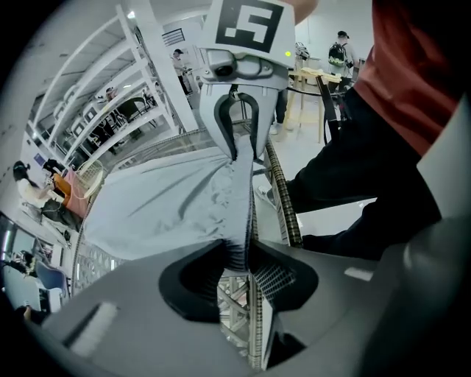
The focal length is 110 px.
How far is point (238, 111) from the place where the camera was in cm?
189.6

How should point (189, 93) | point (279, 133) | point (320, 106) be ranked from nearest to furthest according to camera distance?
point (320, 106) < point (279, 133) < point (189, 93)

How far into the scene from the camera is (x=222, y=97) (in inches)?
4.75

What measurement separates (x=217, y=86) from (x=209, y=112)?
0.035 m

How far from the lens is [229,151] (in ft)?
0.496

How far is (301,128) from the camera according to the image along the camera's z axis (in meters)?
1.410

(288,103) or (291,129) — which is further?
(291,129)

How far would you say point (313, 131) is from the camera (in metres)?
1.349

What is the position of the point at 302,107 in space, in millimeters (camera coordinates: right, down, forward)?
(854, -974, 1101)

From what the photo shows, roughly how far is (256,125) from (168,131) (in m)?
2.107

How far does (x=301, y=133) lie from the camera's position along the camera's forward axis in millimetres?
1364

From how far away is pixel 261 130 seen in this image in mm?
144

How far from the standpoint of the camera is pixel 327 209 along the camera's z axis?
0.877m

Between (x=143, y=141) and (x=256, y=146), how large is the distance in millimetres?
2491

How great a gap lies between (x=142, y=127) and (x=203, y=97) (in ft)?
10.130

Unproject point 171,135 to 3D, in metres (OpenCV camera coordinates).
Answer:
(-1.034, -0.817, 1.582)
